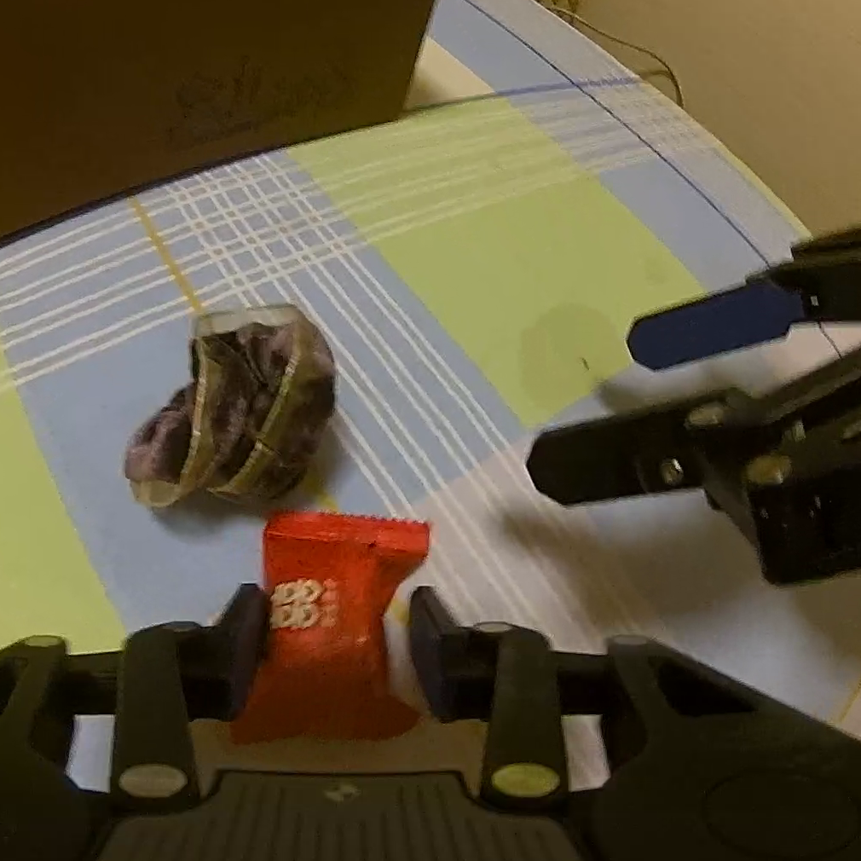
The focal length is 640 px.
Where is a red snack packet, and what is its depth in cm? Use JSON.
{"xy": [326, 640], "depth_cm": 14.1}
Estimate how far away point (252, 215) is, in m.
0.247
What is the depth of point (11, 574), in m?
0.167
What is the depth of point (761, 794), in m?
0.050
